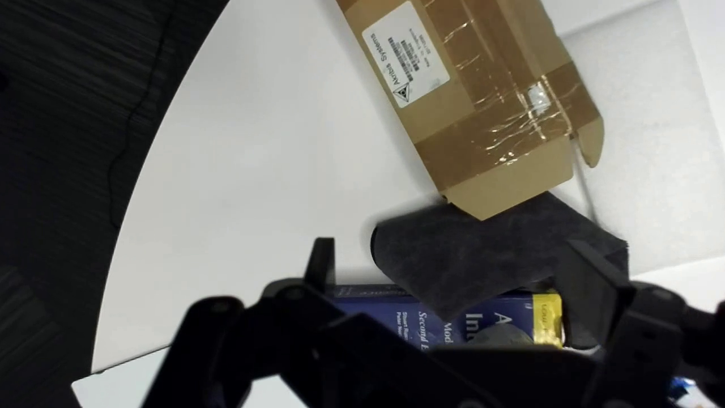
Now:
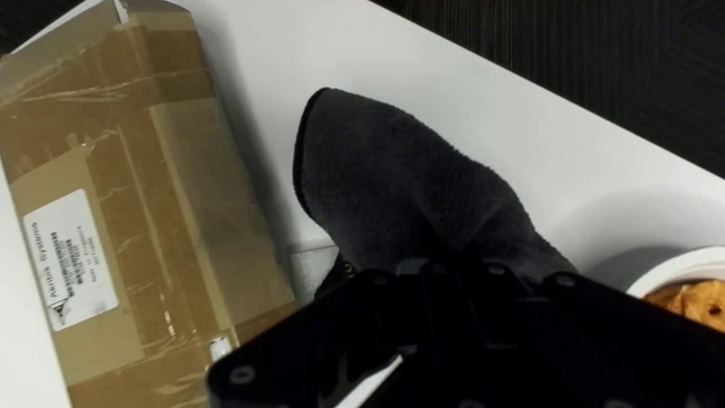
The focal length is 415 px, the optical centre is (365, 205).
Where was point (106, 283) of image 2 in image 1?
[438, 65]
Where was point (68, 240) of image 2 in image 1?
[402, 41]
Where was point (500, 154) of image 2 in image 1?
out of view
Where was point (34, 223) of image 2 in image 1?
[372, 34]
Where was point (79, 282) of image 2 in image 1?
[416, 69]
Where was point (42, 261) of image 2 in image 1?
[383, 61]
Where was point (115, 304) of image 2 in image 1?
[448, 78]
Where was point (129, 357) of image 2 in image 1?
[464, 112]
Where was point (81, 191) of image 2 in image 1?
[409, 2]
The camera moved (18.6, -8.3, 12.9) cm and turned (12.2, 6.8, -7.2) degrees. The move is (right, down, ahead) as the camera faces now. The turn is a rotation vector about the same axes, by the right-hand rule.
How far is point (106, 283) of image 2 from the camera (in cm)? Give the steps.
Same point in image 1: (438, 65)
Lens distortion: small
Without the rotation = (438, 65) rotated by (-12.2, -6.8, 7.2) degrees = (396, 166)
Disparity in x = 396 - 106 = 290 px
Pixels from centre = 396 - 365 = 31 px
Depth = (focal length * move right - pixels from centre * move ahead) / disparity = (415 * 18.6 - 31 * 12.9) / 290 = (7719 - 399.9) / 290 = 7319.1 / 290 = 25.2 cm
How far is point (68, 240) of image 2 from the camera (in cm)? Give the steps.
Same point in image 1: (402, 41)
Lens distortion: small
Without the rotation = (402, 41) rotated by (-12.2, -6.8, 7.2) degrees = (366, 140)
Disparity in x = 366 - 68 = 298 px
Pixels from centre = 366 - 365 = 1 px
Depth = (focal length * move right - pixels from centre * move ahead) / disparity = (415 * 18.6 - 1 * 12.9) / 298 = (7719 - 12.9) / 298 = 7706.1 / 298 = 25.9 cm
